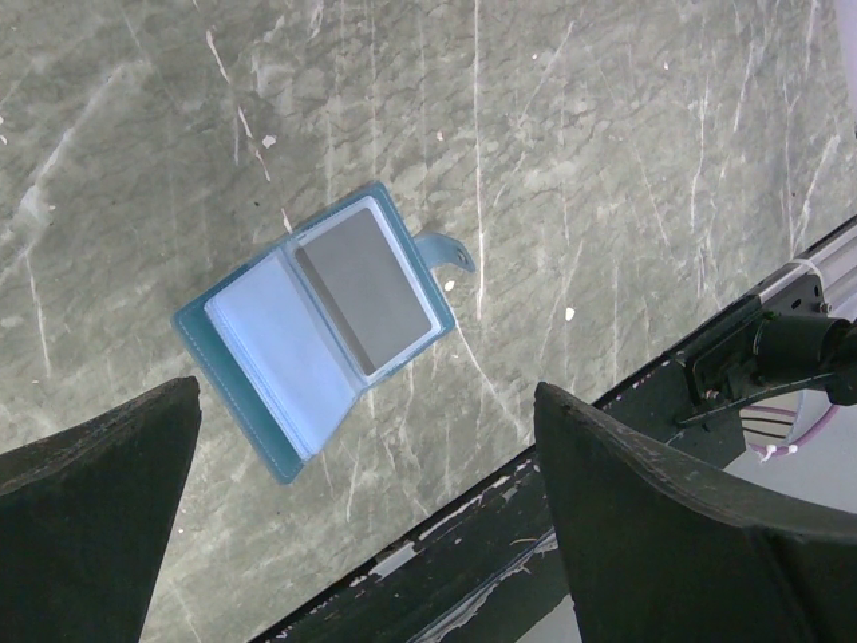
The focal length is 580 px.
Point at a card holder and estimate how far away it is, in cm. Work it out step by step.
Pixel: (328, 311)
Edges: (281, 239), (382, 379)
Apparent span = √((382 − 281)² + (379 − 239)²) = 173 px
Physical span ≈ 10.2 cm
Distance from the camera = focal length × physical span / apparent span = 580 × 10.2 / 173 = 34.2 cm
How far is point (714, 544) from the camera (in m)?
0.067
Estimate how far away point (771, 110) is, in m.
0.520
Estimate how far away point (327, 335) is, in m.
0.326
